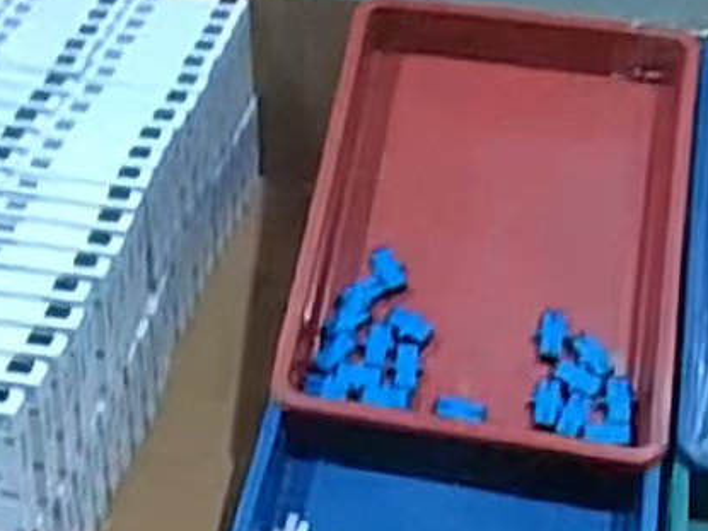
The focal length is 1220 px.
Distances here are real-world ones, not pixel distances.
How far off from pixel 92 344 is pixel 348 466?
0.190m

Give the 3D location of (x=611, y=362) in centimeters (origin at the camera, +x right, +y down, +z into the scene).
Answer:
(16.1, 6.1, 77.2)

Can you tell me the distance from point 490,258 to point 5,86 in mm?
349

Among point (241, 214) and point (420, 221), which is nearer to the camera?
point (420, 221)

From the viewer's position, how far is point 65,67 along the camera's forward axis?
2.717ft

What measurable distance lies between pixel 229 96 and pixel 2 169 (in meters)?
0.201

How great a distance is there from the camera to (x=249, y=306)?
918mm

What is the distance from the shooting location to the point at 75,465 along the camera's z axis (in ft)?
2.258

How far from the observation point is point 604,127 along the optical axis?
2.772 feet

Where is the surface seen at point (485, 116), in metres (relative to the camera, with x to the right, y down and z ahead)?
(0.091, -0.103, 0.857)

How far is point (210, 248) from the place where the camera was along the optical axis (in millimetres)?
905

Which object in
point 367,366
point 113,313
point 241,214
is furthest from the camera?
point 241,214

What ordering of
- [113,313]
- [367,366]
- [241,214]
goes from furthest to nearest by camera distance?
1. [241,214]
2. [367,366]
3. [113,313]

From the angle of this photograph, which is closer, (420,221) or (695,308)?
(695,308)

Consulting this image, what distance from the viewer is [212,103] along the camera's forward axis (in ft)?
2.767

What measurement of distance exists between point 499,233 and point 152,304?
9.53 inches

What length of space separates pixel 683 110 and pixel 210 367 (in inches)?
14.46

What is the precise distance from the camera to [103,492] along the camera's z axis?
2.433 feet

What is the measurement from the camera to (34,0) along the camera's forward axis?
89.3cm

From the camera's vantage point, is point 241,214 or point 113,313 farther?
point 241,214

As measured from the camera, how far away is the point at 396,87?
86.4 cm

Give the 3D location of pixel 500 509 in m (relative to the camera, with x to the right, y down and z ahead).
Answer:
(0.091, 0.151, 0.759)

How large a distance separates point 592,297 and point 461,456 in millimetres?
144
